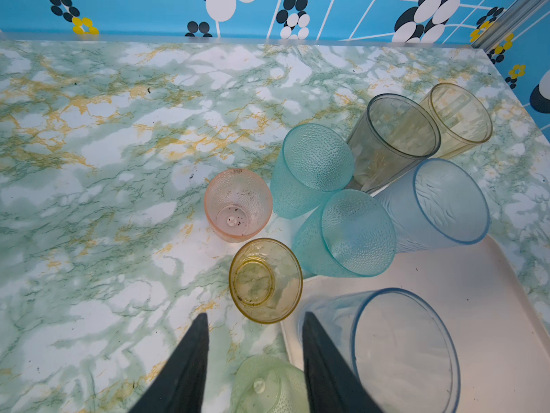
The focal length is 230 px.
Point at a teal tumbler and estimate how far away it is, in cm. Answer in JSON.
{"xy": [314, 167], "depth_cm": 23.9}
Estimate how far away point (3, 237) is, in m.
0.261
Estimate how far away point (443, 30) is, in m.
0.590
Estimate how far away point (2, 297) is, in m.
0.243
